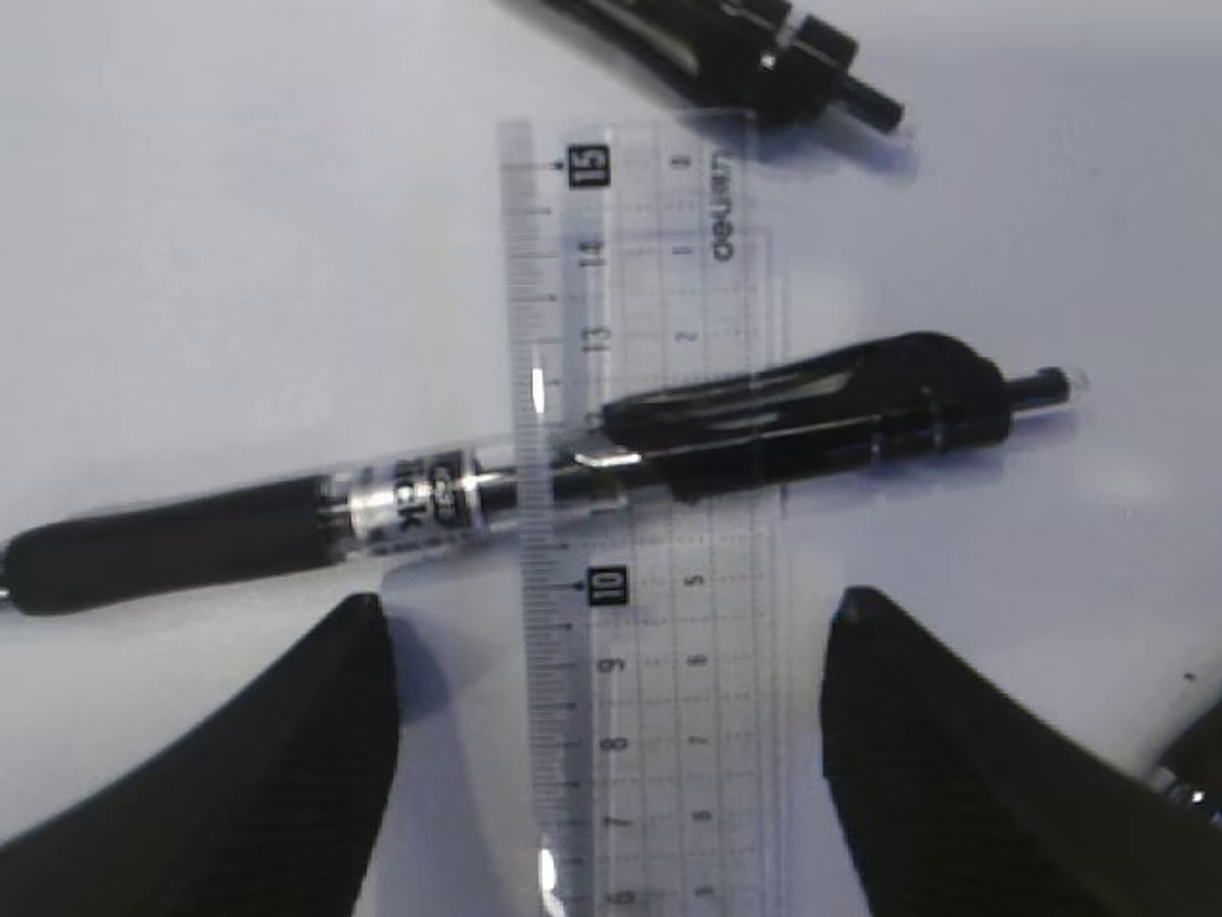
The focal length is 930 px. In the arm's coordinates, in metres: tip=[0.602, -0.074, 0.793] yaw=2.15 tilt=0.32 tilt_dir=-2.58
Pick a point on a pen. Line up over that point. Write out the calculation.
Pen: pixel (888, 400)
Where the gripper would land: (604, 611)
Offset right in the image: about 0.035 m
Offset up in the image: about 0.028 m
Image right, in the arm's axes = (cos(yaw), sin(yaw)) = (cos(2.15), sin(2.15)) = (-0.547, 0.837)
Image up, in the arm's axes = (-sin(yaw), cos(yaw)) = (-0.837, -0.547)
Move = offset right * image right + offset up * image up = 0.035 * (-0.547, 0.837) + 0.028 * (-0.837, -0.547) = (-0.043, 0.014) m
New position = tip + move = (0.602, -0.074) + (-0.043, 0.014) = (0.559, -0.060) m
Length of the move = sqrt((-0.043)^2 + 0.014^2) = 0.045 m
Lined up already (within 0.02 m)? 0.045 >= 0.02, so no
